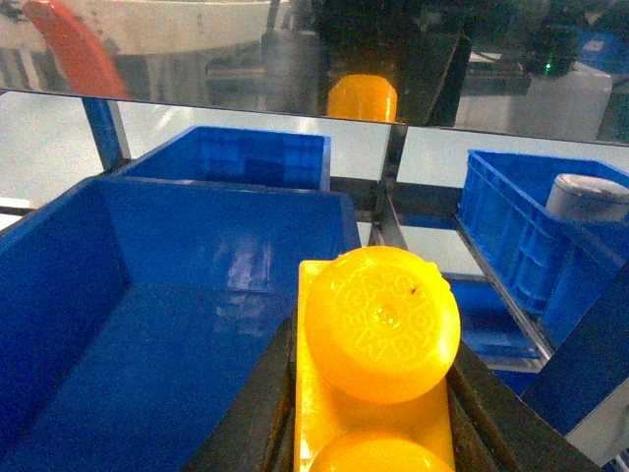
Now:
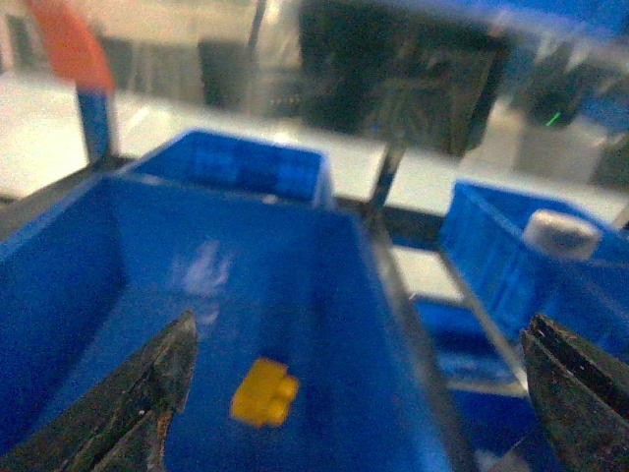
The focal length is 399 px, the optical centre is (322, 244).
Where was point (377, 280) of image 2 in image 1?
hidden
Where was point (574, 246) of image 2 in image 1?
[603, 209]
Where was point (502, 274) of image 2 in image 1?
[519, 246]
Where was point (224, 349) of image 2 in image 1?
[224, 341]
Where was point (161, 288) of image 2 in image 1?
[165, 284]
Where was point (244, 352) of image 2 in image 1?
[243, 343]
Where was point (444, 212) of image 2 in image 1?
[460, 185]
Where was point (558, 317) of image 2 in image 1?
[574, 286]
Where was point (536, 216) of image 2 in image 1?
[560, 181]
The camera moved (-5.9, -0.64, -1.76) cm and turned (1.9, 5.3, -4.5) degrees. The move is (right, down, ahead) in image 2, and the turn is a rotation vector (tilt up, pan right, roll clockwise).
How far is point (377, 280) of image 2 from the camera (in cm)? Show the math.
In image 1: hidden, so can't triangulate
Estimated depth ≈ 42.3 cm
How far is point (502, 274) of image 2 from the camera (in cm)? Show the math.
In image 1: (519, 246)
Lens distortion: small
Corrected for the turn = (519, 246) rotated by (-1.9, -5.3, 4.5) degrees = (474, 272)
Parallax in x = 474 - 502 = -28 px
Pixels from centre = 474 - 322 = 152 px
Depth = (focal length · move right - pixels from centre · move ahead) / parallax = (399 · (-5.9) - 152 · (-1.76)) / (-28) = (-2354.1 - (-267.52)) / (-28) = -2086.58 / (-28) = 74.5 cm
